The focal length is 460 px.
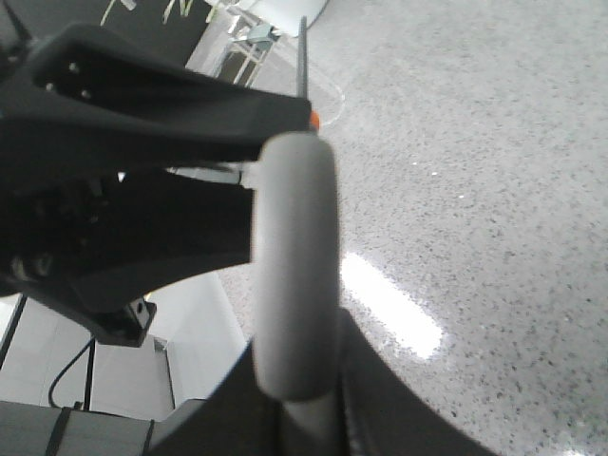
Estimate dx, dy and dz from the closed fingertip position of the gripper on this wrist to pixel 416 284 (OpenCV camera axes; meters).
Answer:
(0.085, 0.020, 0.248)

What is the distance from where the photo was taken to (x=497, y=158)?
0.362 meters

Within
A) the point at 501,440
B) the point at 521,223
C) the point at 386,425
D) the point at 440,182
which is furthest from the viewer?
the point at 440,182

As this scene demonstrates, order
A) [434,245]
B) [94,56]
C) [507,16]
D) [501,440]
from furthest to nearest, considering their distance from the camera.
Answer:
[507,16] > [434,245] > [501,440] > [94,56]

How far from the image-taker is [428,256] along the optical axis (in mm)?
369

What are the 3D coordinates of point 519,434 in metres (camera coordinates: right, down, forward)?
(0.115, 0.118, 0.255)

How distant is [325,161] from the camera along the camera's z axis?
0.225 ft

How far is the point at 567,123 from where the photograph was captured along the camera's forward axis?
12.90 inches

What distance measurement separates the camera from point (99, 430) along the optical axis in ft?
1.299

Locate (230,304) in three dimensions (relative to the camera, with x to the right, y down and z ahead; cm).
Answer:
(-10.2, 11.3, 61.2)

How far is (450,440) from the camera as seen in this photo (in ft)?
0.205

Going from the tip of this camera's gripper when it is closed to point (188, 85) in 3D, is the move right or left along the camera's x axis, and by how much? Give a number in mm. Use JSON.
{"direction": "left", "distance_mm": 30}

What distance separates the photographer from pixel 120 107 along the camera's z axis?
0.116 metres

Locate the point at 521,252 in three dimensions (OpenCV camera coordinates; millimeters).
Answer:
(140, 22, 307)

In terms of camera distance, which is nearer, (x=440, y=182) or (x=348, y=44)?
(x=440, y=182)

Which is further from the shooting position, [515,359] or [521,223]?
[521,223]

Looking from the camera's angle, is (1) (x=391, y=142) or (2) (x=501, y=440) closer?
(2) (x=501, y=440)

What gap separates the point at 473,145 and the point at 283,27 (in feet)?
1.855

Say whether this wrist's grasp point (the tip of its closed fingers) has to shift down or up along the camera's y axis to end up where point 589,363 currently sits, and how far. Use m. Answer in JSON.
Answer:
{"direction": "down", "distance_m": 0.044}

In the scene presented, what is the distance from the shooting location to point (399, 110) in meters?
0.507

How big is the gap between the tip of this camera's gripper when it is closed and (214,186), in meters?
0.062

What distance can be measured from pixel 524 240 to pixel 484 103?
0.151 metres

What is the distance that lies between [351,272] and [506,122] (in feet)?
0.605

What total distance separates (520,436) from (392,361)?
10.7 cm

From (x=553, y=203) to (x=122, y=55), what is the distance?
0.283 metres

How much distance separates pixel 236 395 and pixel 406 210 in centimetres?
35.7

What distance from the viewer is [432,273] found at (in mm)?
358
